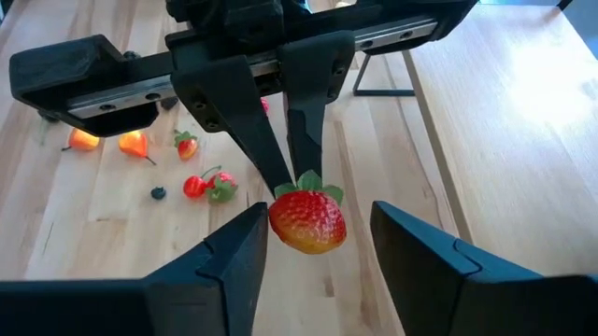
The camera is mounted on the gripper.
<question>With the dark berry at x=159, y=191 as the destination, does the strawberry at x=304, y=213 travel closer to the camera or farther from the camera?</question>
<answer>farther</answer>
<question>Are the fingertips left or right of the dark berry from this viewpoint?</question>
<answer>right</answer>
<question>Moving the strawberry at x=304, y=213 horizontally to reach the dark berry: right or left?</question>
<answer>left</answer>
